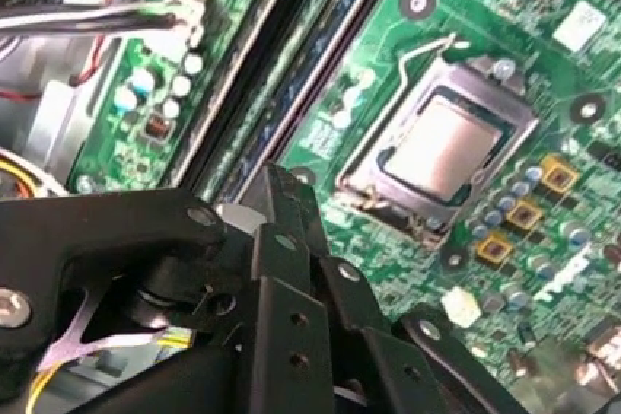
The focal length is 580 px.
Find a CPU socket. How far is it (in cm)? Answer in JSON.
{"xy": [440, 142], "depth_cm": 21.0}
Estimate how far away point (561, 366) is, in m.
0.25
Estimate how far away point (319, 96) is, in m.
0.21
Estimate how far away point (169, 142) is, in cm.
22.0
